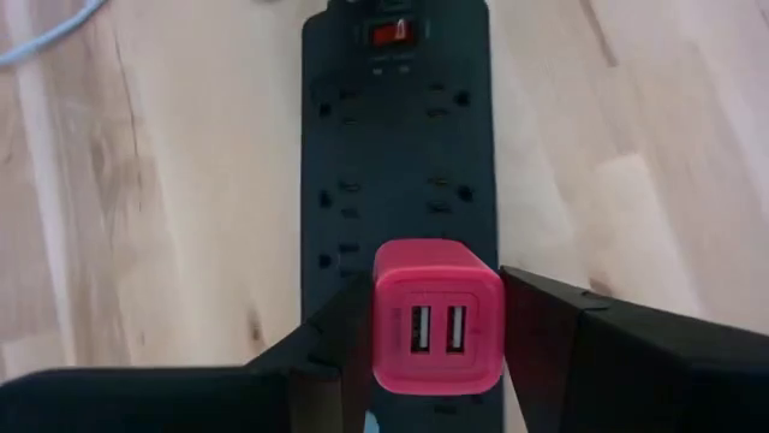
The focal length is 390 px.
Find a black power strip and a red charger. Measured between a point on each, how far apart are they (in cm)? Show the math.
Black power strip: at (399, 128), depth ≈ 19.0 cm
Red charger: at (439, 292), depth ≈ 9.2 cm
Offset in the image plane ≈ 6.1 cm
Depth offset = 19.0 - 9.2 = 9.8 cm
Straight-line distance = sqrt(offset in the image plane^2 + depth offset^2) = sqrt(6.1^2 + 9.8^2) = 11.5 cm
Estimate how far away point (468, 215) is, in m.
0.182
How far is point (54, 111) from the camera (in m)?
0.259
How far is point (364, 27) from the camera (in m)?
0.198
